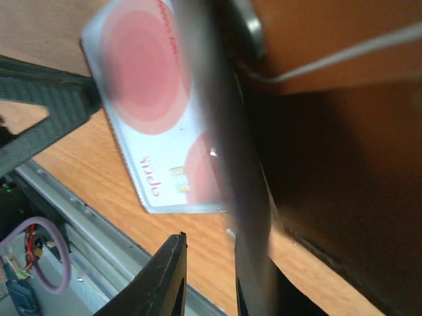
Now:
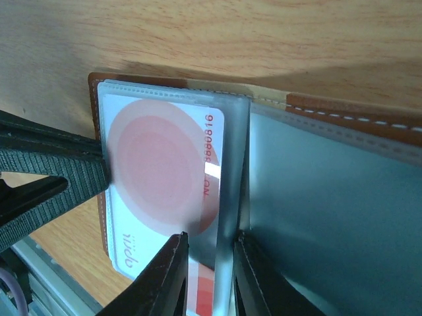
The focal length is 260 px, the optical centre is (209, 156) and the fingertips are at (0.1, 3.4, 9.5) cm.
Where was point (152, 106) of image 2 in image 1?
out of view
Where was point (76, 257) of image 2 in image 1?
[105, 192]
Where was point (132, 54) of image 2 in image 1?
out of view
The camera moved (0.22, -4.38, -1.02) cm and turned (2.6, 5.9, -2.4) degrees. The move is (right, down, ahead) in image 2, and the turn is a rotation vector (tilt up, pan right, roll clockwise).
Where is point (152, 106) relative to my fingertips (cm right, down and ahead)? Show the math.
Same point in image 1: out of view, so can't triangulate
Depth by eye: about 9.1 cm
Right of the camera = (x - centre x) * depth / focal length = (152 - 209) * 9.1 / 260 = -2.0 cm
Down from the camera = (y - centre y) * depth / focal length = (106 - 156) * 9.1 / 260 = -1.8 cm
Offset = (right, down, depth) - fingertips = (-2.0, -1.8, 9.1) - (0.1, 3.4, 9.5) = (-2.1, -5.2, -0.4) cm
Would closing now pinch that exact spot? no
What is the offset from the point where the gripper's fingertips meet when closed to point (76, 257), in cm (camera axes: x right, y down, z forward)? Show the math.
Same point in image 1: (105, 192)
Lens distortion: small
Without the rotation = (105, 192) rotated by (-2.6, -5.9, 2.4) degrees = (70, 201)
Parallax in y = 201 - 257 = -56 px
Pixels from centre = 201 - 156 = 45 px
Depth = (focal length * move down - pixels from centre * move ahead) / parallax = (260 * (-4.38) - 45 * (-1.02)) / (-56) = (-1138.8 - (-45.9)) / (-56) = -1092.9 / (-56) = 19.5 cm
Right of the camera: about -10.1 cm
Down from the camera: about 7.7 cm
Offset = (right, down, depth) - fingertips = (-10.1, 7.7, 19.5) - (0.1, 3.4, 9.5) = (-10.2, 4.3, 10.0) cm
Would closing now pinch that exact spot? no
